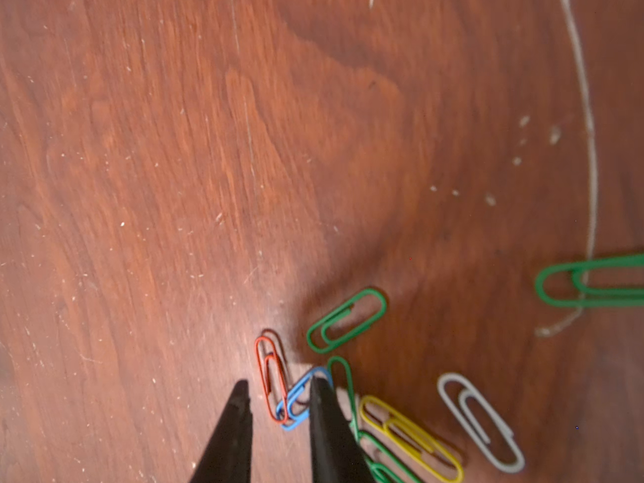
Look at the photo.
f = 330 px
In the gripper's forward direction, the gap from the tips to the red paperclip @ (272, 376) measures 13 mm.
